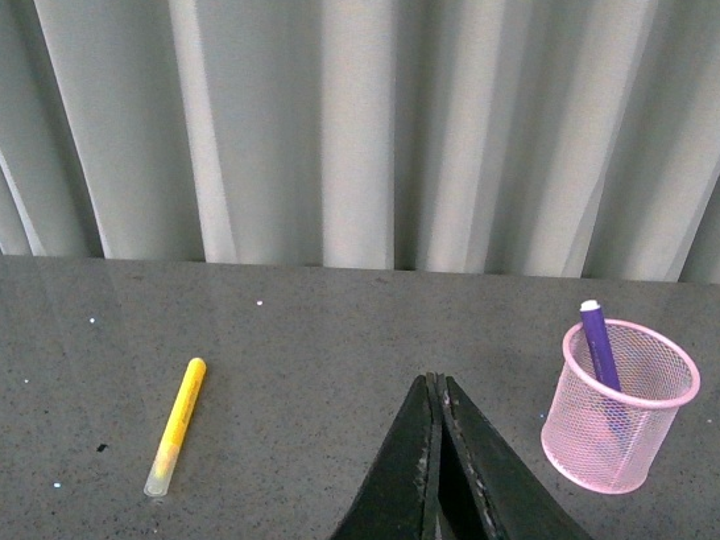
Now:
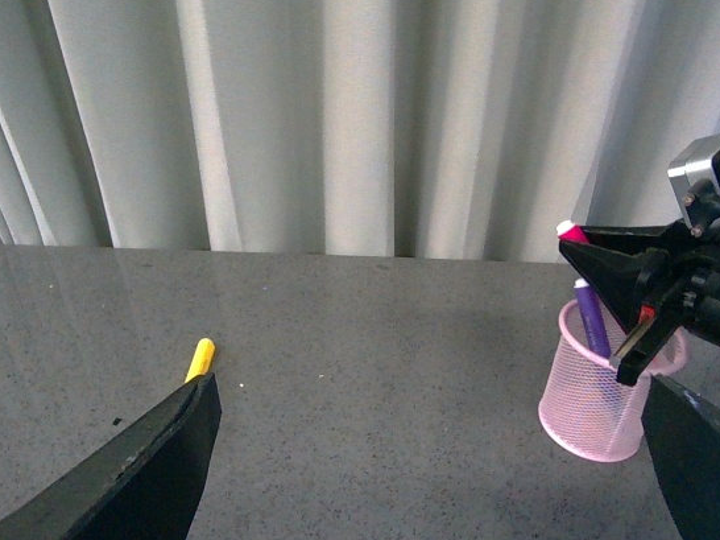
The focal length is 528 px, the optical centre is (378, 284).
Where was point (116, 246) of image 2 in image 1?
[107, 256]
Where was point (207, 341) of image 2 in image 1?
[198, 360]
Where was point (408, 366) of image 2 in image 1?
[407, 388]
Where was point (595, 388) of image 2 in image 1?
[601, 419]
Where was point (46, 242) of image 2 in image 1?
[35, 252]
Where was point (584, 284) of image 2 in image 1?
[591, 307]
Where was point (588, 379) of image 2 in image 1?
[593, 409]
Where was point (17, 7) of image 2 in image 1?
[4, 11]
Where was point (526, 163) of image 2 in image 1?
[530, 174]
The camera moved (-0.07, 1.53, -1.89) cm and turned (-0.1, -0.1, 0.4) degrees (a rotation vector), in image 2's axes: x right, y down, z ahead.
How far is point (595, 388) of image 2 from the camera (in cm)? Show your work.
Same point in image 1: (601, 419)
Lens distortion: small
With the camera's turn undone = (601, 419) rotated by (0.1, 0.1, -0.4) degrees = (603, 417)
Disparity in y = 417 - 388 = 29 px
Pixels from centre = 417 - 284 = 133 px
Depth = (focal length * move down - pixels from centre * move ahead) / disparity = (528 * 1.53 - 133 * (-1.89)) / 29 = (807.84 - (-251.37)) / 29 = 1059.21 / 29 = 36.5 cm
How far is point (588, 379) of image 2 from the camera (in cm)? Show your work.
Same point in image 1: (593, 409)
Lens distortion: small
With the camera's turn undone = (593, 409) rotated by (0.1, 0.1, -0.4) degrees = (595, 407)
Disparity in y = 407 - 379 = 28 px
Pixels from centre = 407 - 284 = 123 px
Depth = (focal length * move down - pixels from centre * move ahead) / disparity = (528 * 1.53 - 123 * (-1.89)) / 28 = (807.84 - (-232.47)) / 28 = 1040.31 / 28 = 37.2 cm
